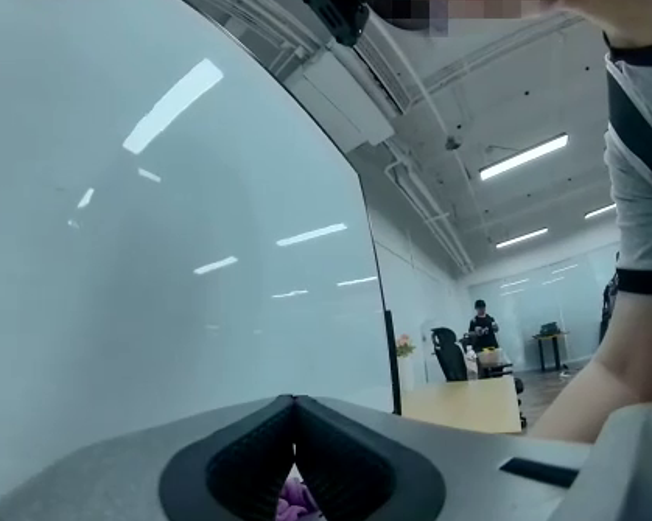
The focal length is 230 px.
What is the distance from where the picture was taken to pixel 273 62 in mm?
1610

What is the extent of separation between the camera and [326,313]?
1.451ft

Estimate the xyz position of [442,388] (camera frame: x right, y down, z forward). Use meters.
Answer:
(0.753, 0.774, 1.310)

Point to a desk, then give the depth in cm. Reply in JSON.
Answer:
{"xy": [466, 408], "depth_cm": 85.5}

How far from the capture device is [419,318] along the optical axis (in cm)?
300.4

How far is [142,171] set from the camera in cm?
19.8

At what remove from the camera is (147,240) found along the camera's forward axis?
0.190 meters

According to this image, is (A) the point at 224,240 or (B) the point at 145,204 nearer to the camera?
(B) the point at 145,204

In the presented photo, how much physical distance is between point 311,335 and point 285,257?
0.139 meters

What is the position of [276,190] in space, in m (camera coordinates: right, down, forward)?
(-0.087, -0.127, 0.411)

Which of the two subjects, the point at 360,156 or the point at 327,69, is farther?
the point at 360,156

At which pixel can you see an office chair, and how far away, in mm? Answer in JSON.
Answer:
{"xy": [447, 355], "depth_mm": 1863}

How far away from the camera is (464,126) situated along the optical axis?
9.392 feet

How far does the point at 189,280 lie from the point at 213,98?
31.5cm

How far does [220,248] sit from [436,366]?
351.9 centimetres

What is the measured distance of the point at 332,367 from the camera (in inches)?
16.18

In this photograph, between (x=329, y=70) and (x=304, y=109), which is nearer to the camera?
(x=304, y=109)

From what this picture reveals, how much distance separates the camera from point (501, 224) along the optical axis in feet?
15.621

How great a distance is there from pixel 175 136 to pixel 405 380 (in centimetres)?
153.3
